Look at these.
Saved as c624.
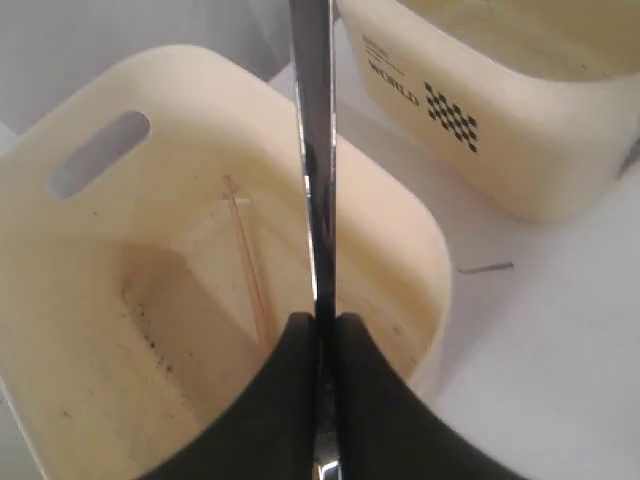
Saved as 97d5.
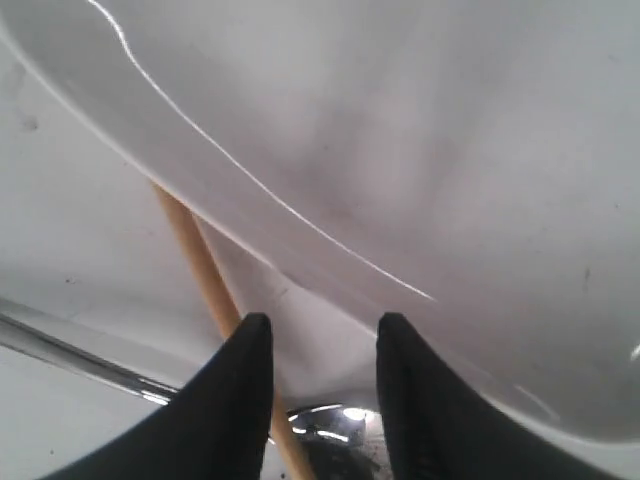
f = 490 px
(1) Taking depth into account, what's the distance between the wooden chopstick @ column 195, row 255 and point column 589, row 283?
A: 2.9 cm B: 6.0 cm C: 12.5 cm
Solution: C
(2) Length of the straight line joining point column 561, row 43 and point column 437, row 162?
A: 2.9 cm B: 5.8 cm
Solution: B
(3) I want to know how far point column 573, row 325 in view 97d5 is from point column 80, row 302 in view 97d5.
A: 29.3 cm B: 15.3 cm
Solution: B
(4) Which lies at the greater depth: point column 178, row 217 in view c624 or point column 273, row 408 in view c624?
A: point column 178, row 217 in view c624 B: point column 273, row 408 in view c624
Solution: A
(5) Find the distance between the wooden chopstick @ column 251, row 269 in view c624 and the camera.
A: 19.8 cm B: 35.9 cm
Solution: B
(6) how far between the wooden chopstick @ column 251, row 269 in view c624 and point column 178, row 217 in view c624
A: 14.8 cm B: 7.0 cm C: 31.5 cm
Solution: B
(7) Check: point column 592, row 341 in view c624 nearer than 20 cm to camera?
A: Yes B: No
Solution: B
